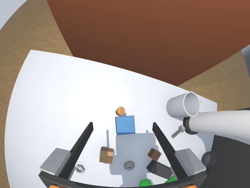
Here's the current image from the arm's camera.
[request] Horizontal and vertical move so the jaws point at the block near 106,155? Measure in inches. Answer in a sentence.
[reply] The end effector points straight at the block near 106,155 after shifting 1.7 in to the left and 4.9 in down.
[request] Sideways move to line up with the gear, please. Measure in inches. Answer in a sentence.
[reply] Lining my fingers up with the gear takes a sideways move of 0.5 in to the right.
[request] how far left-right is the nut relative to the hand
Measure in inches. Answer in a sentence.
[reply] Centering the tool tip on the nut calls for a sideways translation of 5.3 in to the left.
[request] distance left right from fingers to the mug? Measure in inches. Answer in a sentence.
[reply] Relative to the jaws, the side-to-side position of the mug is 5.9 in to the right.
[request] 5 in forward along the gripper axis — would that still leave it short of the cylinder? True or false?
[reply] False
